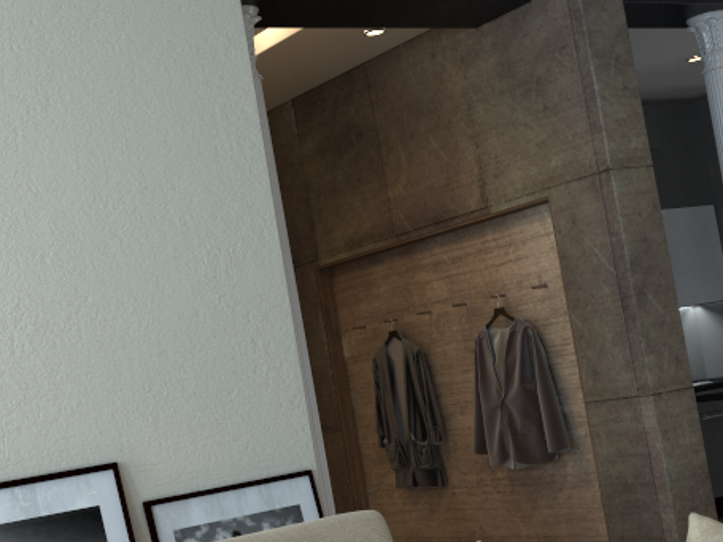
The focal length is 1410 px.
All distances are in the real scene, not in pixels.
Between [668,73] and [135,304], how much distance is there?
5.74m

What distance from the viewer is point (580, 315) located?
21.6 ft

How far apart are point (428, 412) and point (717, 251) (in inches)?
158

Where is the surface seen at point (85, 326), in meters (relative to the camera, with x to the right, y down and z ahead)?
(-0.95, 0.19, 4.79)

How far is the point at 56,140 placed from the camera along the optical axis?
15.9 feet

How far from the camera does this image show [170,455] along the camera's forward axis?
490 cm

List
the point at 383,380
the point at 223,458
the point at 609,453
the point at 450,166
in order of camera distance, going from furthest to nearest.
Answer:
the point at 383,380 → the point at 450,166 → the point at 609,453 → the point at 223,458

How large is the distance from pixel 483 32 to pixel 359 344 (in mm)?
2082

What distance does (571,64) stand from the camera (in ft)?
21.4

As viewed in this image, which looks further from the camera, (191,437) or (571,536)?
(571,536)

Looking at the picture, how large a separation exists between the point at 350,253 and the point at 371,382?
76 cm

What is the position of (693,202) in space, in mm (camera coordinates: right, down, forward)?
(2432, -499, 10693)

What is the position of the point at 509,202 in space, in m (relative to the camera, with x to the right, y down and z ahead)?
(0.71, -0.33, 6.91)

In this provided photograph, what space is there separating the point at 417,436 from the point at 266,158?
2777 mm

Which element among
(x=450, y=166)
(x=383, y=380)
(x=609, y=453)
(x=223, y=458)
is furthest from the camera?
(x=383, y=380)

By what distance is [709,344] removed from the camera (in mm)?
10974

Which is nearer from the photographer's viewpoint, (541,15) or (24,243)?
(24,243)

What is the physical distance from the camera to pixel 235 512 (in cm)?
497

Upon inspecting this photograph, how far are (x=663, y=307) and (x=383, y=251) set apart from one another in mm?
1945

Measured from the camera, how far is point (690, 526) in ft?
12.8

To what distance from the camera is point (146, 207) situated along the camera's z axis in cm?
500

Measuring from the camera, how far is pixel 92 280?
483cm

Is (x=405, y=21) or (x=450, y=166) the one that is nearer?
(x=405, y=21)
